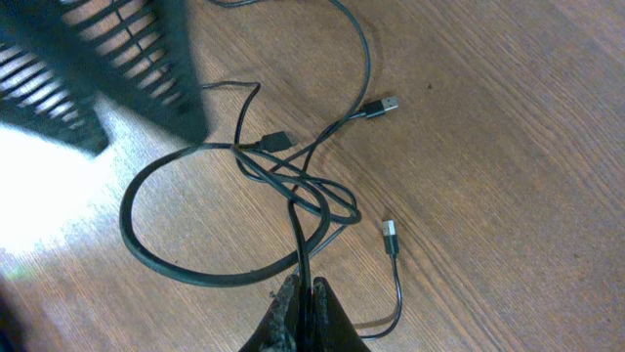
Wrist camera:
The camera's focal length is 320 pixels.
**What's the z-distance of the spot at pixel column 570, row 162 from the camera, in millimeters?**
278 millimeters

**What's the z-distance of the spot at pixel column 284, row 101 from the camera, in millimeters?**
305 millimeters

**What's the z-distance of the spot at pixel column 493, row 226 from the camera, in millimeters?**
276 millimeters

**What's the z-distance of the spot at pixel column 98, row 324 from the camera, in millimeters?**
290 millimeters

**What's the z-distance of the spot at pixel column 14, row 105 from the camera, in millimeters?**
136 millimeters

**What's the z-distance of the spot at pixel column 30, row 37 from the camera, in millimeters?**
72 millimeters

**Camera distance of the spot at pixel column 443, row 77, in millimeters?**
297 millimeters

**How far apart are the spot at pixel column 493, row 226 and the spot at pixel column 30, row 37 in real space, point to point, in millimeters?**
313 millimeters

